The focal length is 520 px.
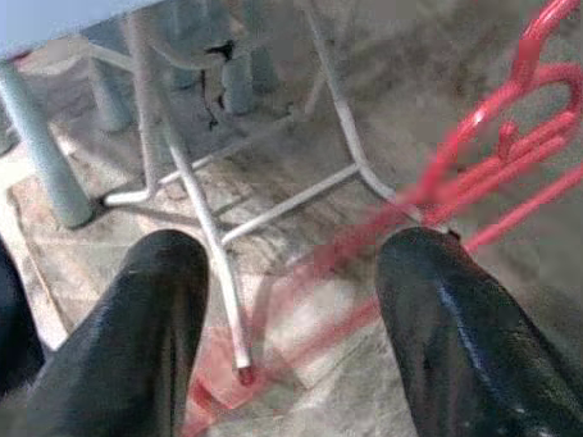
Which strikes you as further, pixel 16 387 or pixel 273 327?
pixel 273 327

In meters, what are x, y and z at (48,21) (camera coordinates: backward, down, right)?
(-0.285, -0.112, -0.138)

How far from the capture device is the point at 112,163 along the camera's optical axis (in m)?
1.311

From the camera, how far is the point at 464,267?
82 millimetres

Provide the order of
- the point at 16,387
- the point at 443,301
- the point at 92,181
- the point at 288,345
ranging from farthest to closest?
1. the point at 92,181
2. the point at 288,345
3. the point at 16,387
4. the point at 443,301

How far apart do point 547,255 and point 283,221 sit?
0.531 metres

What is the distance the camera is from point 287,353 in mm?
926

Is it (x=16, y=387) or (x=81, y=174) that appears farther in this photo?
(x=81, y=174)

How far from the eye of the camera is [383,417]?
84.3 cm

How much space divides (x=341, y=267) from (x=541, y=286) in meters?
0.371

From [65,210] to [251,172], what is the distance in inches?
17.21

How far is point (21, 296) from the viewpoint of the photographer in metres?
0.317

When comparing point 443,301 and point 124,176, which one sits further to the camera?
point 124,176

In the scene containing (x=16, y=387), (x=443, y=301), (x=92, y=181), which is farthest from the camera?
(x=92, y=181)

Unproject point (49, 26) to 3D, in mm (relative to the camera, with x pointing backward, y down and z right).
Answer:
(-287, -110, -138)

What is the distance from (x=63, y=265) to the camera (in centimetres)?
109.1

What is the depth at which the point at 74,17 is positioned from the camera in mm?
292

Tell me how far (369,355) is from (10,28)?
0.781 meters

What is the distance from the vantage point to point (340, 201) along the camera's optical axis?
117.4 cm

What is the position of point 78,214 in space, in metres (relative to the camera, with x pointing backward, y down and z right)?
(-1.143, -0.009, -0.483)

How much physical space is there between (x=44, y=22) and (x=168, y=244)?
10.07 inches

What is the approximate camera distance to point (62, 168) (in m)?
1.057

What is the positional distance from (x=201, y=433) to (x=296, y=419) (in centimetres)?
15.7
